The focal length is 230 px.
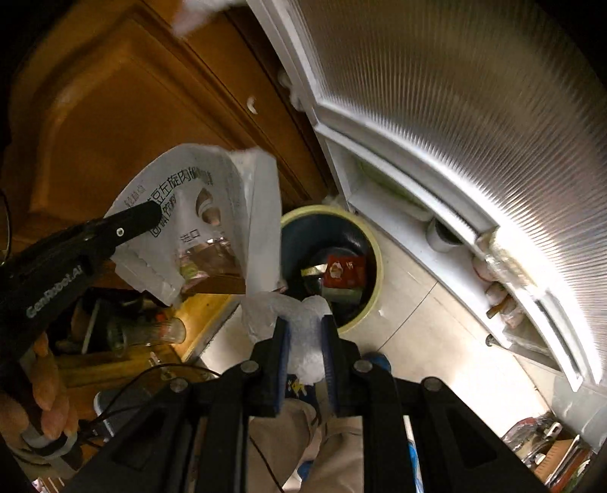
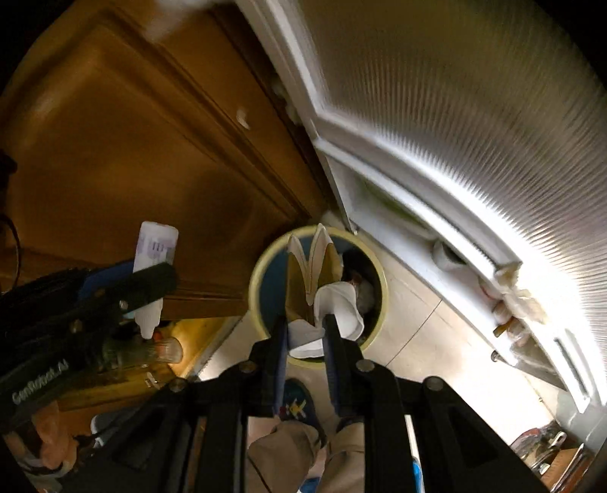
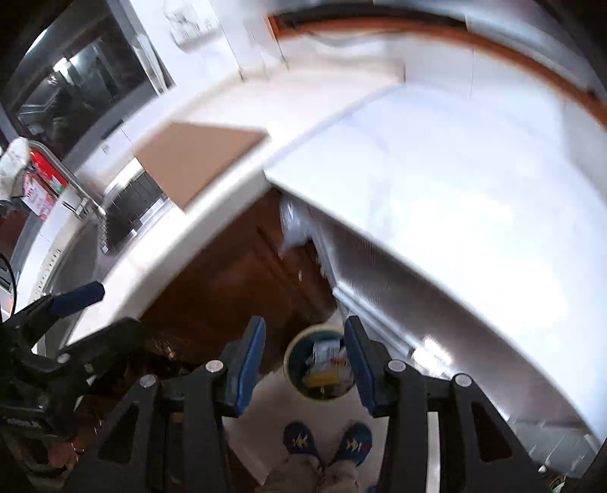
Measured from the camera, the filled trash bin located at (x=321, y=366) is 29.6 inches away.
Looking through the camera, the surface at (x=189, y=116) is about 21.2 inches away.
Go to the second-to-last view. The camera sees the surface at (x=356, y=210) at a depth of 20.1 inches.
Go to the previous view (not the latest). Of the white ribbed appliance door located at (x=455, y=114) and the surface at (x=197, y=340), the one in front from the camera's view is the white ribbed appliance door located at (x=455, y=114).
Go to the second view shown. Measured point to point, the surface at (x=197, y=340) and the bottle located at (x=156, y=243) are 24.3 inches apart.
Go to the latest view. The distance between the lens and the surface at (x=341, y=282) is 20.3 inches.
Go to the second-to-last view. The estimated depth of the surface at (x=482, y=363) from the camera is 17.9 inches.
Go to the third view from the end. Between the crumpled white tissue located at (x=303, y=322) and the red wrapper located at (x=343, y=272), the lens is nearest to the crumpled white tissue.
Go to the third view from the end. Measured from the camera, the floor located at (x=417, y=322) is 22.0 inches away.
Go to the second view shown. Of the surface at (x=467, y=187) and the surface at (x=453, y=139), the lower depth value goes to the surface at (x=453, y=139).
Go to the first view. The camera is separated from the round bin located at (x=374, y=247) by 15.0 inches.
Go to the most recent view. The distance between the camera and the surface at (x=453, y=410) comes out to 2.1 inches.
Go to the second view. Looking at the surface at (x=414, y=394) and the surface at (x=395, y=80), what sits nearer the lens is the surface at (x=414, y=394).
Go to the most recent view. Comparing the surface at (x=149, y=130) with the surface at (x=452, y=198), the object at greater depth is the surface at (x=149, y=130).
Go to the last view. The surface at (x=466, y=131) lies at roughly 9.4 inches from the camera.
